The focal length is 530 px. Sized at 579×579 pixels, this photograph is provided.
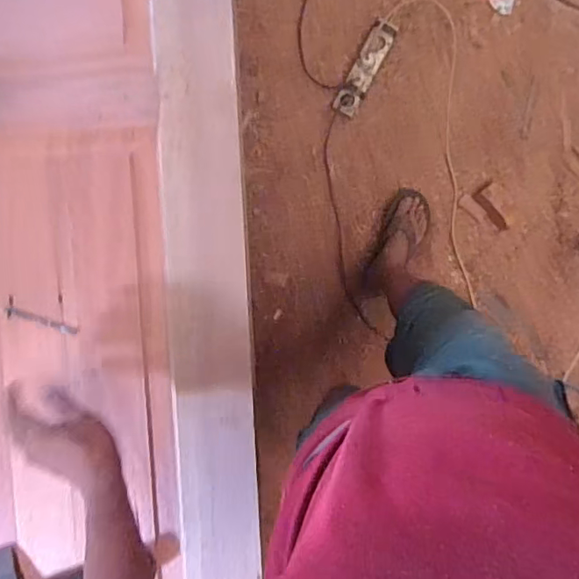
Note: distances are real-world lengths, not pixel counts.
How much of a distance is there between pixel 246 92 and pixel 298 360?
0.789m

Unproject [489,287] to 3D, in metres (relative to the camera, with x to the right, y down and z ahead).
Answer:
(0.552, -0.003, 1.464)

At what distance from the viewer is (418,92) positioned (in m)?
1.481

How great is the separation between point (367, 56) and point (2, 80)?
1.024 metres

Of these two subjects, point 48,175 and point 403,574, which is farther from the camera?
point 48,175

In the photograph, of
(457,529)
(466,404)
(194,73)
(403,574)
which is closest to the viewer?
(403,574)

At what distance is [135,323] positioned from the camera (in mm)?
706

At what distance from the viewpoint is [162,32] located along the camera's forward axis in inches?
27.36

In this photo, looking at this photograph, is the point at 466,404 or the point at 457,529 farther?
the point at 466,404

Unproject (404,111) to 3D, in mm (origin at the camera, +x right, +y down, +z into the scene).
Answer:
(321, -491, 1493)

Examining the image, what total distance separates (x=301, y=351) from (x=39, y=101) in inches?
38.13

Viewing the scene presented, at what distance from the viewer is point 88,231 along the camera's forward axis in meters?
0.704

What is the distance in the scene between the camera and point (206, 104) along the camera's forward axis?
0.682 meters

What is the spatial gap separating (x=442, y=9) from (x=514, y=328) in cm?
89.5

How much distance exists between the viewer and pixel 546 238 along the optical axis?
4.809 feet

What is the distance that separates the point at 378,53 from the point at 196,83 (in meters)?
0.944

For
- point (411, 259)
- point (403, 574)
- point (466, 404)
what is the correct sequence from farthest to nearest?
point (411, 259), point (466, 404), point (403, 574)

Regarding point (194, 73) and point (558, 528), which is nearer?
point (558, 528)

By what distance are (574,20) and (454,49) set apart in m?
0.354

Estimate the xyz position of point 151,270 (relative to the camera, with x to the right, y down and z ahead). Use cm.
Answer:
(-18.4, -2.4, 70.4)

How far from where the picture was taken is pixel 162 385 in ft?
2.301

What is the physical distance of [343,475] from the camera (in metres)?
0.349

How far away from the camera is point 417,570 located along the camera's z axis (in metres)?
0.227
